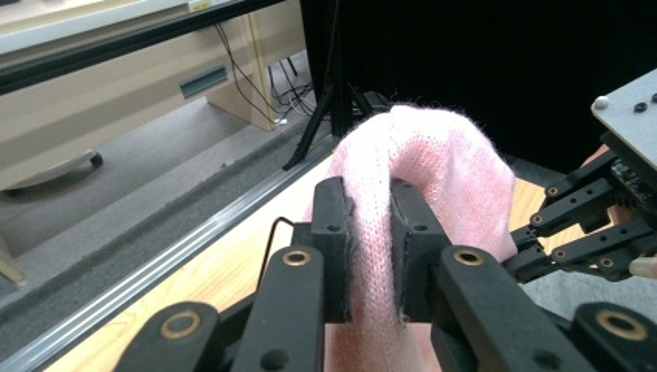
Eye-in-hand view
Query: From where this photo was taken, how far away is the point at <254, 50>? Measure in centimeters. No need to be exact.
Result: The depth is 149 centimeters.
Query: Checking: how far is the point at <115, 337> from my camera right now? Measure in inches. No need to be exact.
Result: It's about 15 inches away.
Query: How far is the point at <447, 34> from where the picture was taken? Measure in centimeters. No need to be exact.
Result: Around 128 centimeters.
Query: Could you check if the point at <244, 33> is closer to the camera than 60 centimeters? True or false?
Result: false
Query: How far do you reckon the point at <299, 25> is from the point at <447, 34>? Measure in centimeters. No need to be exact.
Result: That's roughly 72 centimeters.
